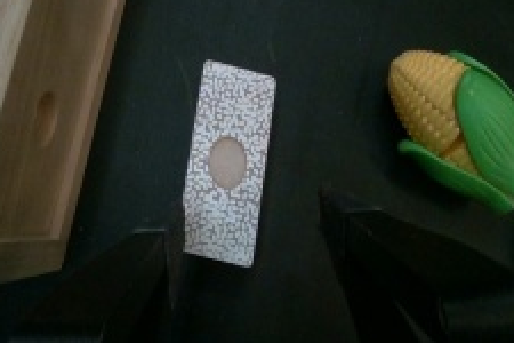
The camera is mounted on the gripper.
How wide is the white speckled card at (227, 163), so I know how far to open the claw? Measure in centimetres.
3.6
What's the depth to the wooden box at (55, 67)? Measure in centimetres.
15.0
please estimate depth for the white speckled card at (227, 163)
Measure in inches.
7.0
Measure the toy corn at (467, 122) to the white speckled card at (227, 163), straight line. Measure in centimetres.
11.4
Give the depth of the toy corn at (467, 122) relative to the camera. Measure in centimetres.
16.5
